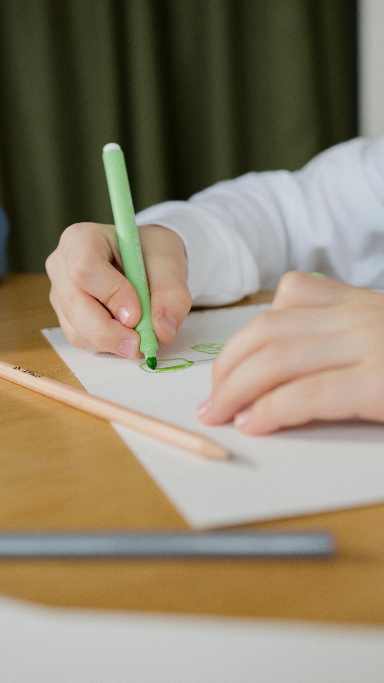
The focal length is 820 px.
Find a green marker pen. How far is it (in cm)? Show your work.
Position in the image: (129, 244)
Endpoints: (111, 142), (154, 367)
Apparent span = sqrt((154 - 111)^2 + (367 - 142)^2) = 229 px
Real span ≈ 12.5 cm
Distance = focal length * real span / apparent span = 820 * 12.5 / 229 = 44.8 cm
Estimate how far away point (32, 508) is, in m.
0.290
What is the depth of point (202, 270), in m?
0.528
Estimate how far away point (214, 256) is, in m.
0.543
